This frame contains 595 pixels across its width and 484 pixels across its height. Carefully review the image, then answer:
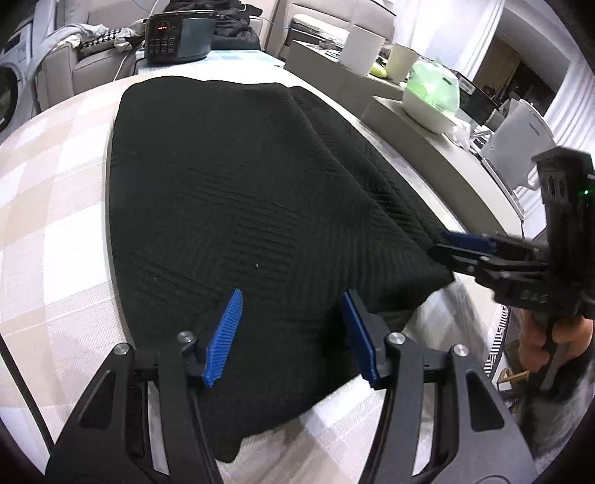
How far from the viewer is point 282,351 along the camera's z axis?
0.124 m

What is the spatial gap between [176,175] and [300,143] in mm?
130

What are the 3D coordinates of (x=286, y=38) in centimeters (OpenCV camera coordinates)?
(-5.7, -212.0, 178.5)

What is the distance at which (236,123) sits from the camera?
23.4 cm

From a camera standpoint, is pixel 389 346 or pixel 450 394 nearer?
pixel 450 394

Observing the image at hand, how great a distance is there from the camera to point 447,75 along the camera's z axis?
9.57 inches

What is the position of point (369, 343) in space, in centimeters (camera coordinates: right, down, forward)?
(2.9, 4.0, 7.5)

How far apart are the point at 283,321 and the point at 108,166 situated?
0.814 feet

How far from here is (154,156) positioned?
179 millimetres

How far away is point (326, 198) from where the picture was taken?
19.8cm

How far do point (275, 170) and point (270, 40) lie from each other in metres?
2.609

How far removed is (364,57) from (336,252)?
2.032 feet

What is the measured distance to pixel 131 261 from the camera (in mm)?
126

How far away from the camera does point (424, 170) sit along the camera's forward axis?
33.5 centimetres

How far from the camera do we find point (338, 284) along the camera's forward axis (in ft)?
0.512

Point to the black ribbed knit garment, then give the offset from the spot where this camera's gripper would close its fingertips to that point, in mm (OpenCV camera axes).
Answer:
(238, 185), offset (-44, -76, 53)

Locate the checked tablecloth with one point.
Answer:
[48, 223]

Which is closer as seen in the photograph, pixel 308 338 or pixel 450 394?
pixel 450 394

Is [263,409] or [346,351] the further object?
[346,351]
